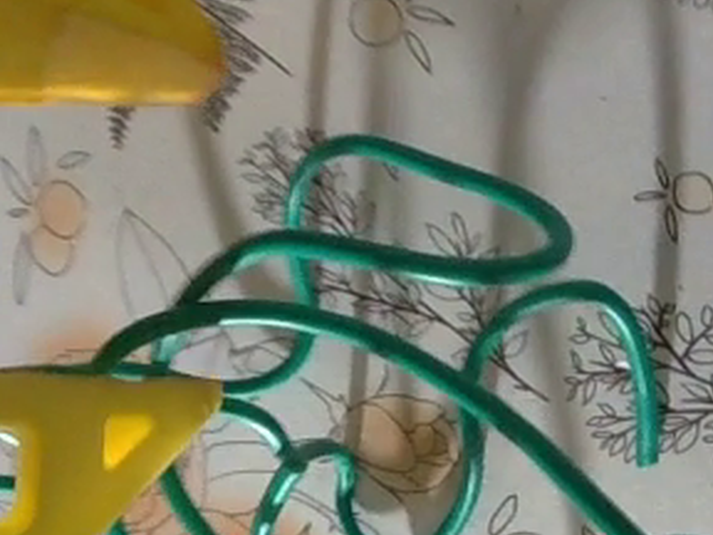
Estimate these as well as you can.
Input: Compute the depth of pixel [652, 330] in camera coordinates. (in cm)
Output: Around 13.7 centimeters
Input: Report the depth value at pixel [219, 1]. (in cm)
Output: Around 15.4 centimeters
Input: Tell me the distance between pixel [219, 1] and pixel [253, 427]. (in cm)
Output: Around 7.0 centimeters
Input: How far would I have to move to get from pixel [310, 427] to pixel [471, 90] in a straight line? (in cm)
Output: Around 5.9 centimeters
